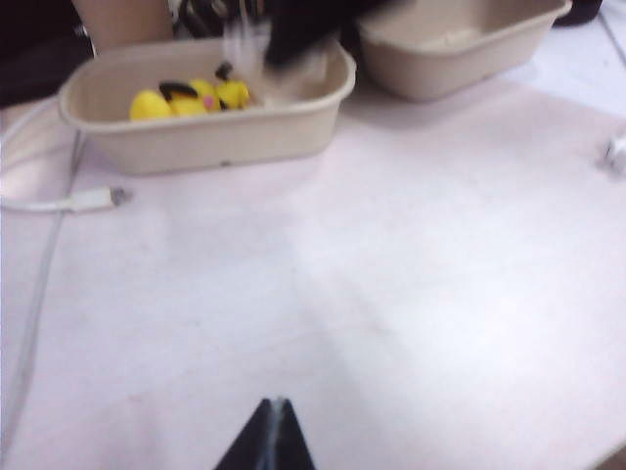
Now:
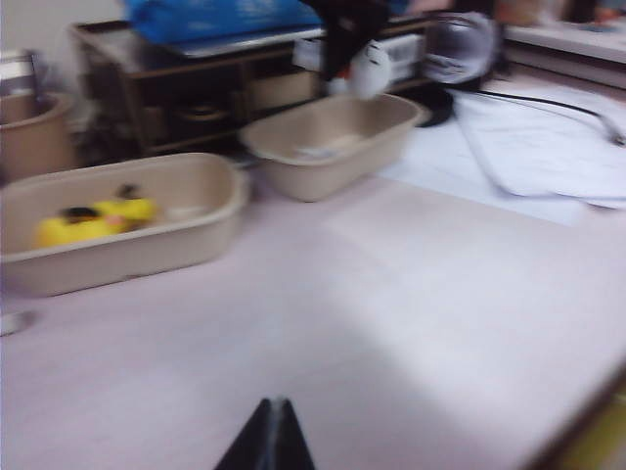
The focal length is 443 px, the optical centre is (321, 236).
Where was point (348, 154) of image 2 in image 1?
[474, 43]
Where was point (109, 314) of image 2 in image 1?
[203, 201]
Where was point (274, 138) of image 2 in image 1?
[380, 23]
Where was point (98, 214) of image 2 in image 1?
[195, 92]
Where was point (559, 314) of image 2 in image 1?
out of view
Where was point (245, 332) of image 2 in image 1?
[346, 234]
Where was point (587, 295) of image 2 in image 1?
out of view
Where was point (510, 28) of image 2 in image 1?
out of view
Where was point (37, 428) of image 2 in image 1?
[135, 305]
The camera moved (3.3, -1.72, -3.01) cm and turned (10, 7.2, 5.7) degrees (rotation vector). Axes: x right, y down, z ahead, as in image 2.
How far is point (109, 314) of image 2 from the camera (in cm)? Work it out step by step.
Match in image 1: (203, 201)
Lens distortion: small
Without the rotation = (203, 201) rotated by (-10, -7.2, -5.7) degrees = (141, 294)
Shift in x = 141 - 109 = 32 px
Pixels from centre = 141 - 321 = -180 px
Depth = (focal length × move right - pixels from centre × move ahead) / shift = (443 × 3.3 - (-180) × (-3.01)) / 32 = (1461.9 - 541.8) / 32 = 920.1 / 32 = 28.8 cm
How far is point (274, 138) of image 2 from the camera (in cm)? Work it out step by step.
Match in image 1: (380, 23)
Lens distortion: small
Without the rotation = (380, 23) rotated by (-10, -7.2, -5.7) degrees = (306, 111)
Shift in x = 306 - 274 = 32 px
Pixels from centre = 306 - 321 = -15 px
Depth = (focal length × move right - pixels from centre × move ahead) / shift = (443 × 3.3 - (-15) × (-3.01)) / 32 = (1461.9 - 45.15) / 32 = 1416.75 / 32 = 44.3 cm
